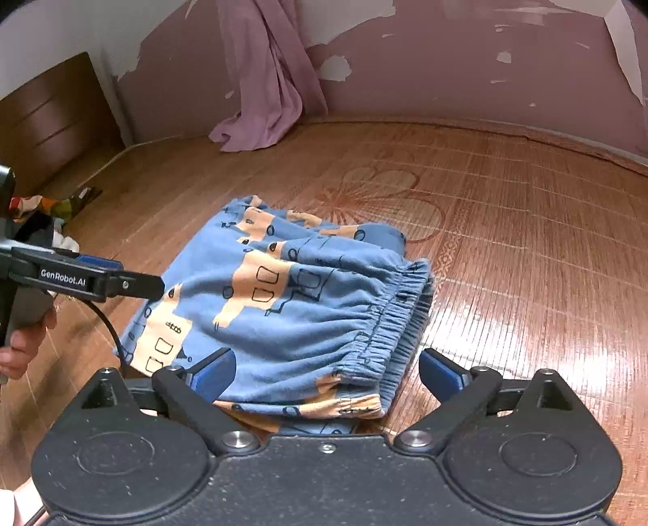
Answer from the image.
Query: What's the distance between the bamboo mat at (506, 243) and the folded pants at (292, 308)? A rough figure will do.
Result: 19 cm
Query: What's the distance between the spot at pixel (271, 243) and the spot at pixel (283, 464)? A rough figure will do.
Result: 19 cm
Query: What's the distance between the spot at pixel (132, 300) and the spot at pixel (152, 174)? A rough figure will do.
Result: 47 cm
